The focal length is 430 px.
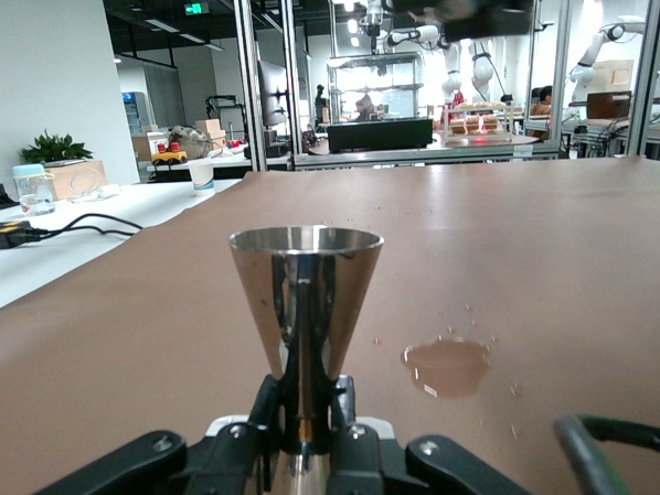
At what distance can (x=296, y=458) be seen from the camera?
131mm

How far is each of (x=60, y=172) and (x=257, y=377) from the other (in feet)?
3.912

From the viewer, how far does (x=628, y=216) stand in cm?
65.3

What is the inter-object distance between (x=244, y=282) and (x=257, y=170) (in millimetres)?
1349

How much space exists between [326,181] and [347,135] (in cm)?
86.0

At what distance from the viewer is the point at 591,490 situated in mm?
202

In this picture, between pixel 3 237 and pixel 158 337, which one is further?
pixel 3 237

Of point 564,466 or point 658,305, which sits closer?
point 564,466

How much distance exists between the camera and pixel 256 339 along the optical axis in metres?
0.366

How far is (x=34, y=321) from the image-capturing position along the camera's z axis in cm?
43.0

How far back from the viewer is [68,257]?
2.187 feet

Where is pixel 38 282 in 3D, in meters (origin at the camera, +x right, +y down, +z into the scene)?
(-0.383, 0.046, 0.559)

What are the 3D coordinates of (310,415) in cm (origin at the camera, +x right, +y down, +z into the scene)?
(-0.6, 5.2, 13.2)

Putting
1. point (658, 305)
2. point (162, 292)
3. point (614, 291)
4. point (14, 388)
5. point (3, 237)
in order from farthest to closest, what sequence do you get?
point (3, 237), point (162, 292), point (614, 291), point (658, 305), point (14, 388)

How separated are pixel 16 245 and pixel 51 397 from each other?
596mm

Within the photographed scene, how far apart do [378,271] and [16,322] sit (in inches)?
15.09

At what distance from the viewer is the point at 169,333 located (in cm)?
38.7

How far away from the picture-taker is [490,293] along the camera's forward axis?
0.421 m

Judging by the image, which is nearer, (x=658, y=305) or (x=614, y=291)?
(x=658, y=305)

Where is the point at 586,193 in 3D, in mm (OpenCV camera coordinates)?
(502, -106, 828)

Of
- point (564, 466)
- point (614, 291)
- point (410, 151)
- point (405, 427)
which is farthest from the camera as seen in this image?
point (410, 151)

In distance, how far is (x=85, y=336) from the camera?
0.390 m

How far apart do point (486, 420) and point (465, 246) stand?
343 millimetres
